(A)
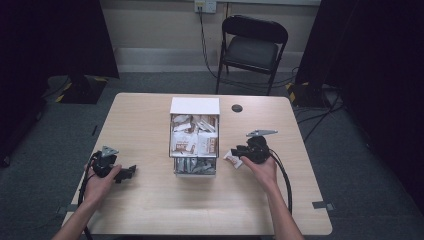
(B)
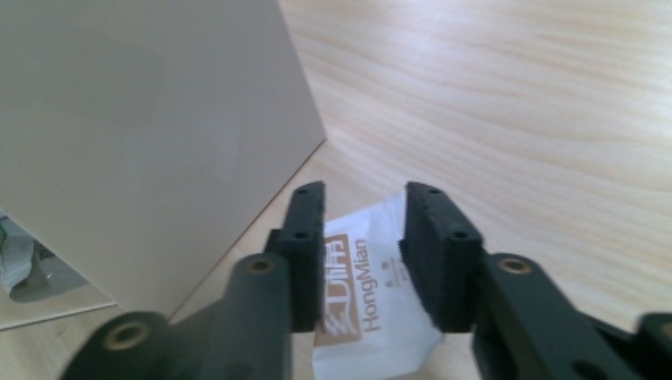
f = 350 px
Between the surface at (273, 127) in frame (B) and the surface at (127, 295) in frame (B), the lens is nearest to the surface at (127, 295) in frame (B).
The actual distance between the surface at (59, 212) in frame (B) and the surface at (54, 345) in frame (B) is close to 10.7 cm.
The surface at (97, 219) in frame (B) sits 10.7 cm from the camera.
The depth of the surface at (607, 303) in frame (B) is 12.2 cm.
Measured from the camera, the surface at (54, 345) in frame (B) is 16.2 cm away.
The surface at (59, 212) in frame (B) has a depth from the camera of 9.8 cm.
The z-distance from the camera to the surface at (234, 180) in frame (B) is 14.8 cm.
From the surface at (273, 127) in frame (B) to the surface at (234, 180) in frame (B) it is 2.9 cm.
